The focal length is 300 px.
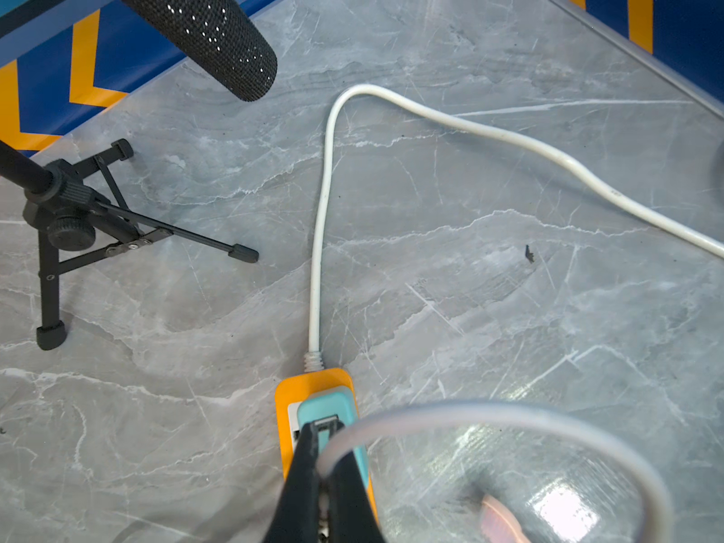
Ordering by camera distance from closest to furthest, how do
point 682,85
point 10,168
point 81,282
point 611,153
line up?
point 10,168, point 81,282, point 611,153, point 682,85

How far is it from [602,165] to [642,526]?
0.751ft

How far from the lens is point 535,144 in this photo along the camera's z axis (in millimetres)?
268

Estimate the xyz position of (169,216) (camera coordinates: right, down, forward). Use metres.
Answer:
(-0.168, -0.045, 0.245)

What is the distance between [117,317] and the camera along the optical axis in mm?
220

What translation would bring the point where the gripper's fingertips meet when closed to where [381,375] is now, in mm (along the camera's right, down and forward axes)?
(24, 19, 122)

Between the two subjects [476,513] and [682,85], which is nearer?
[476,513]

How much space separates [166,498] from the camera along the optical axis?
0.625 feet

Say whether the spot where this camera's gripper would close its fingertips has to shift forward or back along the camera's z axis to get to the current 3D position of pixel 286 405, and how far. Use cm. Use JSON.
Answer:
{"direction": "forward", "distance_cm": 8.2}

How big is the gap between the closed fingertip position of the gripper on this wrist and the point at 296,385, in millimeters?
92

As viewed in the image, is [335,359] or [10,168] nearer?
[10,168]

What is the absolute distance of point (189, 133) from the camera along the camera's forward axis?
26.8 centimetres

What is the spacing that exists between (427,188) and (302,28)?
0.692ft

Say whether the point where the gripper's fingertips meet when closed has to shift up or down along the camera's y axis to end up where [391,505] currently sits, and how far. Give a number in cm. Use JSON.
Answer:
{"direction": "down", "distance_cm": 8.8}

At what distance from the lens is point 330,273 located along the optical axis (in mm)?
236

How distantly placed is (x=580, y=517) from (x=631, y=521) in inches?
1.06

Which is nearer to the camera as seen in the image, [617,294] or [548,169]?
[617,294]

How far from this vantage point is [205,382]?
0.691ft

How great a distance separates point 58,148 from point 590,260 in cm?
47.4

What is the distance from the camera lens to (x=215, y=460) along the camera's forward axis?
198 millimetres

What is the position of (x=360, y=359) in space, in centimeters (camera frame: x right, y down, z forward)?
(-0.3, 5.9, 22.0)

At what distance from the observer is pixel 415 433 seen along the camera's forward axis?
209mm

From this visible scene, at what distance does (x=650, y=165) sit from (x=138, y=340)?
0.420 metres

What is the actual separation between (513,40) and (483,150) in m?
0.119

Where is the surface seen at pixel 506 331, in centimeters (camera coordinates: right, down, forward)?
(9.9, 3.9, 22.9)

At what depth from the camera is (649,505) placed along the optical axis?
0.207 m

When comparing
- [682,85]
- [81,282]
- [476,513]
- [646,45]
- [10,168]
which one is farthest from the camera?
[646,45]
